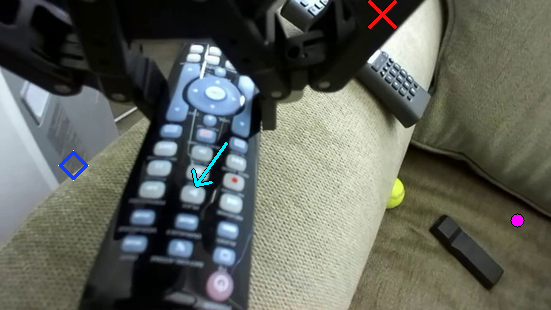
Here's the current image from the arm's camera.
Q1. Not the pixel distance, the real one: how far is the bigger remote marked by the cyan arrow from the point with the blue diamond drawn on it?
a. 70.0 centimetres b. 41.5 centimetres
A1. b. 41.5 centimetres

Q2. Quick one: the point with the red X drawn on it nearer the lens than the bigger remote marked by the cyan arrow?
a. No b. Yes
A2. b. Yes

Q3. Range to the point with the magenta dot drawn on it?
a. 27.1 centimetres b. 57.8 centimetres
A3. b. 57.8 centimetres

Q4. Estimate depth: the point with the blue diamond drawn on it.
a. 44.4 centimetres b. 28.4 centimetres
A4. a. 44.4 centimetres

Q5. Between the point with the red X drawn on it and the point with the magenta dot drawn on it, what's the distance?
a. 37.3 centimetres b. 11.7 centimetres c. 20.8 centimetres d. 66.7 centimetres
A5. d. 66.7 centimetres

